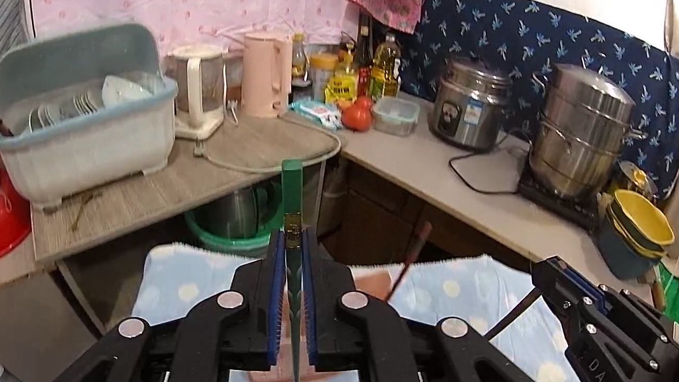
Query: Which one is farther, camera-wise: the pink utensil basket or the blue dotted cloth?
Result: blue dotted cloth
Query: which of the tomato and the grey-blue dish rack does the camera see from farther away
Result: tomato
Query: How long would the pink kettle be if I held it up to a ruler (centimeters)? Number only.
Result: 25.3
Query: Depth reading at the pink kettle (centimeters)? Number only.
Result: 91.8
